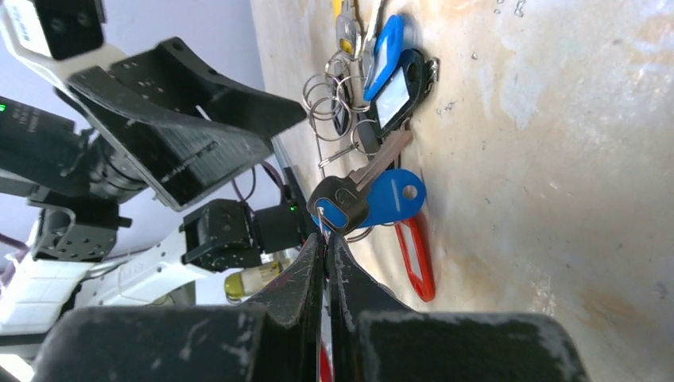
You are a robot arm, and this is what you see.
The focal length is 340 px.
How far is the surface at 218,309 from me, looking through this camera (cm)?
3.3 cm
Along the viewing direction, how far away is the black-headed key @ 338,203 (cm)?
14.2 cm
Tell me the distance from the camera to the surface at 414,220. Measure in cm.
16.2 cm
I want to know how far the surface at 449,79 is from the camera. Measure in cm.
11.1 cm
